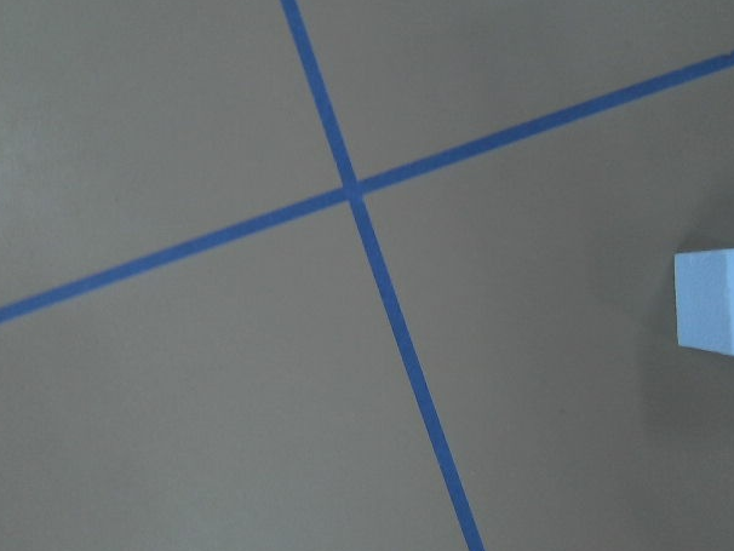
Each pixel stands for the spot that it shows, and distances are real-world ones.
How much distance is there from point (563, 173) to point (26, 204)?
360 millimetres

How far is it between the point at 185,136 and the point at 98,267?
105 mm

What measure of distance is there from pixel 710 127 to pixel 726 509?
0.833ft

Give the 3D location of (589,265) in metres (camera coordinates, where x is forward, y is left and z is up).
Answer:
(0.372, -0.147, 0.006)

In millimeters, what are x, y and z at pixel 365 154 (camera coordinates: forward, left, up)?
(375, 1, 81)

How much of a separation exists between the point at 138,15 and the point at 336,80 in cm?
14.0

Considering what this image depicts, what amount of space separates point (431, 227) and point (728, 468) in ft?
0.83

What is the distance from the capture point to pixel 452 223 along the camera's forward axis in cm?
37.4

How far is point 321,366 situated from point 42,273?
197mm

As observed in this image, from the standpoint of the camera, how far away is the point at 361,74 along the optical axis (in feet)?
1.23

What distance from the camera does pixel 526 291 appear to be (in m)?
0.37

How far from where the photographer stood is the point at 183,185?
37.7 cm

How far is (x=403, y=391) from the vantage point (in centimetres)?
37.3

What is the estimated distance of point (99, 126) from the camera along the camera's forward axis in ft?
1.24

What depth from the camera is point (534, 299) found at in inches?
14.65

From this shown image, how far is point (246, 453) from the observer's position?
374 mm

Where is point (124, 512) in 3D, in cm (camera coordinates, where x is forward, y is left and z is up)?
(37.5, 16.2, -15.9)

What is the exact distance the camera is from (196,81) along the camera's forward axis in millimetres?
378
